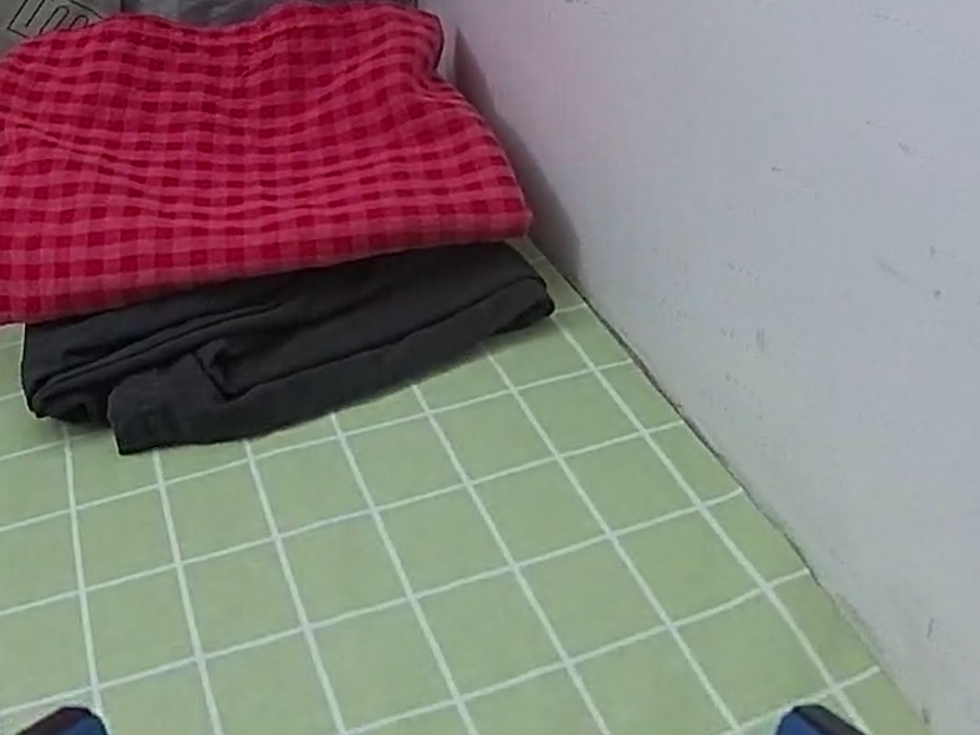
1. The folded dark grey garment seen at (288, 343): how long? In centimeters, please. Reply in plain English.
Along its longest axis, the folded dark grey garment seen at (288, 343) measures 24.2 centimeters.
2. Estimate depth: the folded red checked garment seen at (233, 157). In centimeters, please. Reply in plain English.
The folded red checked garment seen at (233, 157) sits 50.9 centimeters from the camera.
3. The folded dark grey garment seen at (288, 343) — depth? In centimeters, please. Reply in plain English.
Measured from the camera, the folded dark grey garment seen at (288, 343) is 45.1 centimeters away.
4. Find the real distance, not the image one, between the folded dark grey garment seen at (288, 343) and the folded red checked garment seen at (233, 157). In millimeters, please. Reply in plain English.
The Euclidean distance from the folded dark grey garment seen at (288, 343) to the folded red checked garment seen at (233, 157) measures 127 millimeters.
